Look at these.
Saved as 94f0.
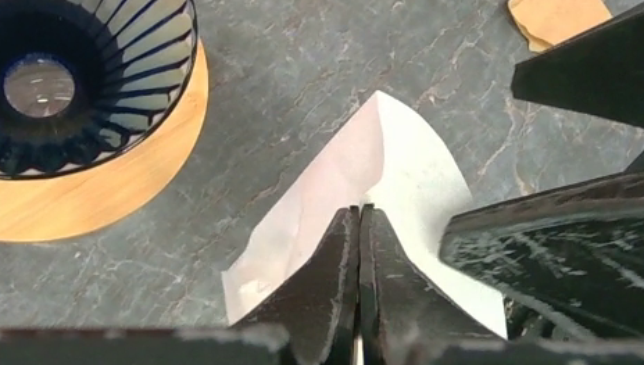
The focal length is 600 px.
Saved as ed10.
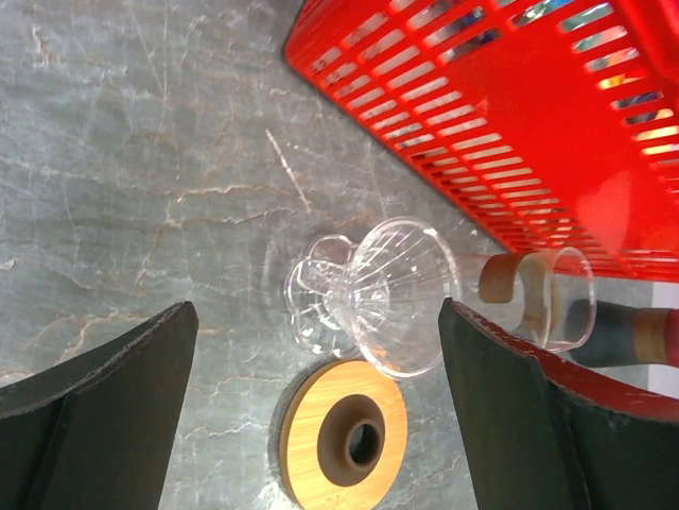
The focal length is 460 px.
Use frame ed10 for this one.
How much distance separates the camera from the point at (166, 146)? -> about 29.1cm
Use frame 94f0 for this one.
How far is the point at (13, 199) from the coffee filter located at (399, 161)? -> about 13.8cm
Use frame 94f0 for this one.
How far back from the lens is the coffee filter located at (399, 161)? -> about 14.7cm
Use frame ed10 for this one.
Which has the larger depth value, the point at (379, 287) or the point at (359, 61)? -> the point at (379, 287)
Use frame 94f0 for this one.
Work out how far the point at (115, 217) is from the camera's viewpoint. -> about 22.0cm
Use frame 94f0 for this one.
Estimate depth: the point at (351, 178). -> about 14.9cm
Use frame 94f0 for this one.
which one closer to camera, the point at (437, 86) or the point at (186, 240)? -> the point at (186, 240)
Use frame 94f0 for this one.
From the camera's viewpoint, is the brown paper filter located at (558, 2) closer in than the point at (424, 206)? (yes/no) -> no
